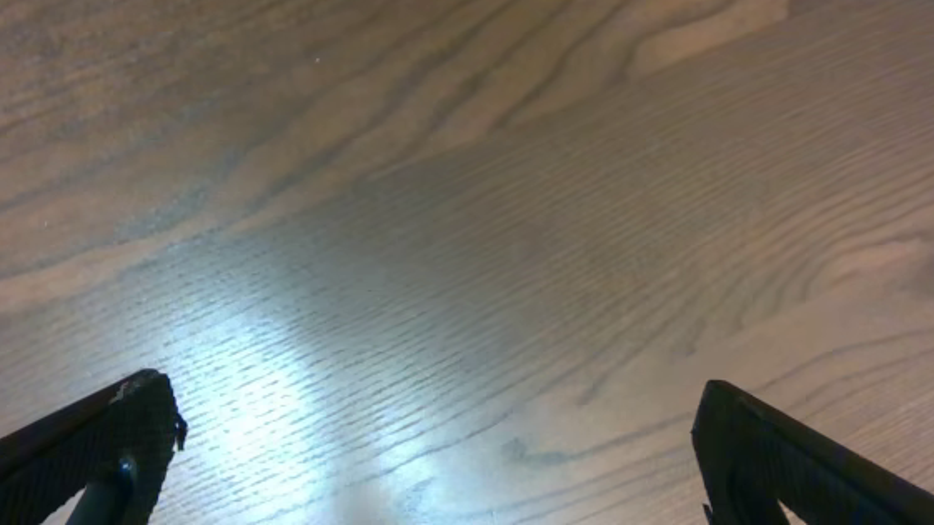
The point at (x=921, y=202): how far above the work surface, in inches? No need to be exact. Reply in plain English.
It's 0 inches up.

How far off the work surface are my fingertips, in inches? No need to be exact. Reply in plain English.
The drop is 7 inches.

